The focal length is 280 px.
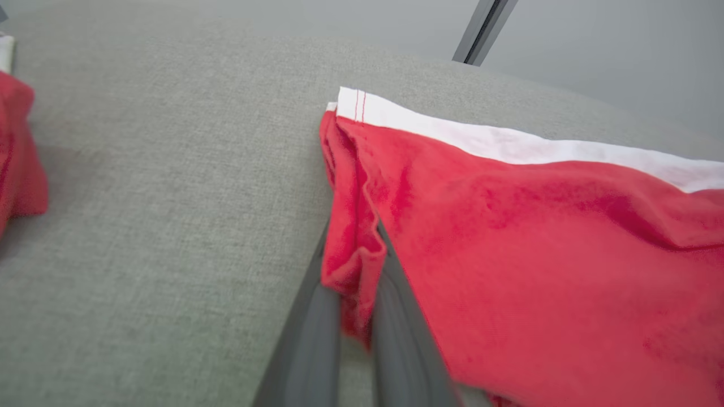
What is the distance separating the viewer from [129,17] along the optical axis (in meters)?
0.244

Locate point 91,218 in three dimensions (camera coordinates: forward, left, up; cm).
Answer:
(12.0, 12.2, -1.0)

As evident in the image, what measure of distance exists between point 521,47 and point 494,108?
0.468m

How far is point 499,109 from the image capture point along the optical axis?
241 mm

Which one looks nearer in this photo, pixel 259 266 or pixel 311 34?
pixel 259 266

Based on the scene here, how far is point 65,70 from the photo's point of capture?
18.0 cm

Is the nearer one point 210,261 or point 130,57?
point 210,261

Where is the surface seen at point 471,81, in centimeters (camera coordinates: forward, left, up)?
(27.2, -10.9, 11.4)

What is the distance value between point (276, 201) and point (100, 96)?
0.141 meters

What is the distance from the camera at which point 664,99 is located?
0.629 metres

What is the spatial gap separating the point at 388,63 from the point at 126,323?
0.267m

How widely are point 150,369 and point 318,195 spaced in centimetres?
9.8

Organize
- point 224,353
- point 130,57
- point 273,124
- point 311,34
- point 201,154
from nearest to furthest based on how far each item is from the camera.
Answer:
point 224,353 < point 201,154 < point 273,124 < point 130,57 < point 311,34

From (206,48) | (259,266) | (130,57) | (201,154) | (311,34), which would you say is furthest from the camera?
(311,34)

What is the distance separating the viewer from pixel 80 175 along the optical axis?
131 mm

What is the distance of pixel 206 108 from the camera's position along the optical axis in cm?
17.5

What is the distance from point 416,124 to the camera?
178 millimetres

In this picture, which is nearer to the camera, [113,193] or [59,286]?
[59,286]

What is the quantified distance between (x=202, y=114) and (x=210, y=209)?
0.074m

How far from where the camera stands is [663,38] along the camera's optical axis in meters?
0.528

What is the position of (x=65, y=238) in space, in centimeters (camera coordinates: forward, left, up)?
(11.3, 12.8, -1.8)

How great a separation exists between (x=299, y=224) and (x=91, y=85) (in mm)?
175

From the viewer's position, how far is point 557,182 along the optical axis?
0.146 m
